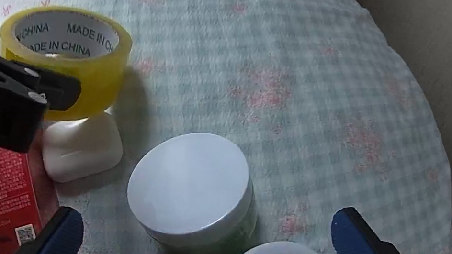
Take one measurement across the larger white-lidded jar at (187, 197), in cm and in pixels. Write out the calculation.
True size ≈ 6.4 cm
Edge pixels: (129, 206), (253, 188)
Size in pixels = √((253 − 129)² + (206 − 188)²) = 125 px
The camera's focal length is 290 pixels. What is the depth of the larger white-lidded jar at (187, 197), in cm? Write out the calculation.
Depth = focal length × true size / size in pixels = 290 × 6.4 / 125 = 14.8 cm
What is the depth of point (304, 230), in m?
0.192
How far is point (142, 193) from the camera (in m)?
0.146
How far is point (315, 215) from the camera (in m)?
0.198
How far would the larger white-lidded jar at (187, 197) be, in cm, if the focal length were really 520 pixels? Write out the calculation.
Depth = focal length × true size / size in pixels = 520 × 6.4 / 125 = 26.6 cm
